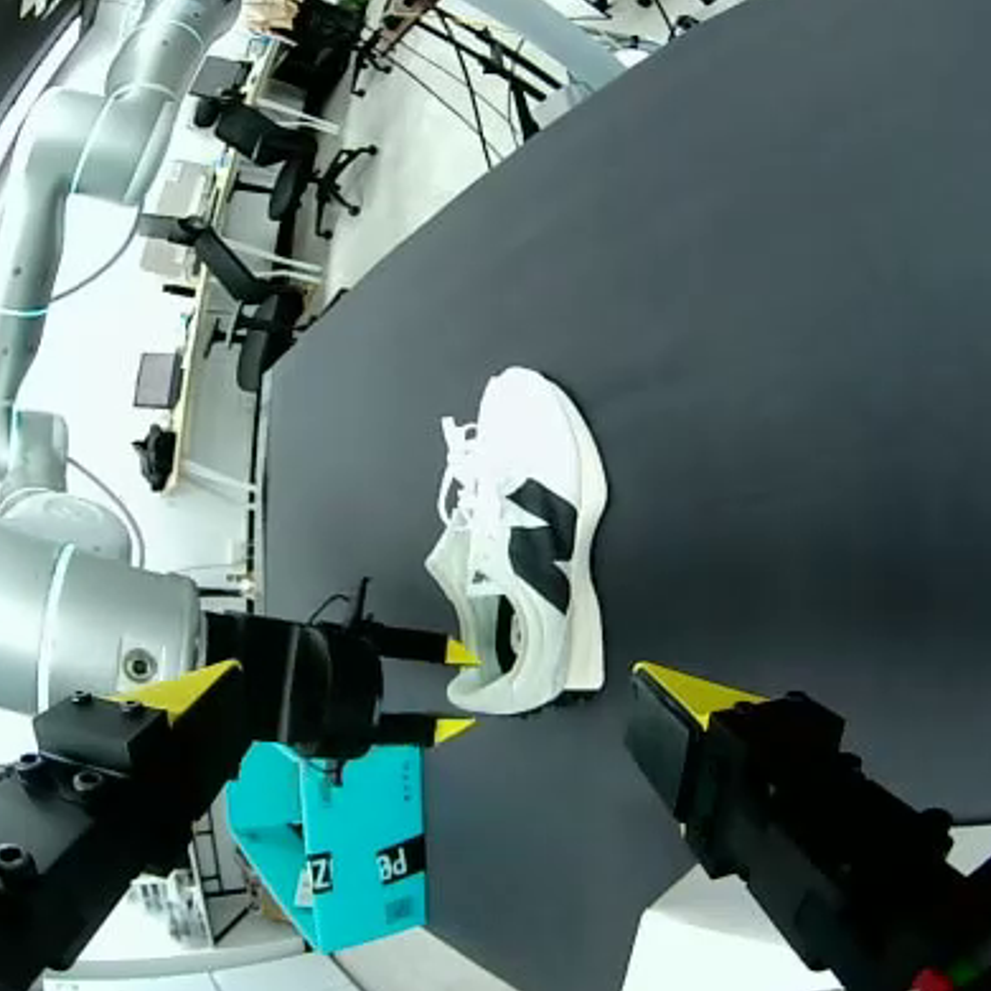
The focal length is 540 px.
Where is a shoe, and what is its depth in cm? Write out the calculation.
Pixel: (522, 489)
Edge pixels: (441, 540), (591, 542)
Size in pixels = sqrt((591 - 441)**2 + (542 - 540)**2) = 150 px
Actual size ~ 12.1 cm
Depth = focal length * actual size / size in pixels = 540 * 12.1 / 150 = 43.6 cm
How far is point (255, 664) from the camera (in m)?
0.254
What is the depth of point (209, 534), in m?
3.088
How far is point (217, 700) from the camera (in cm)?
8.8
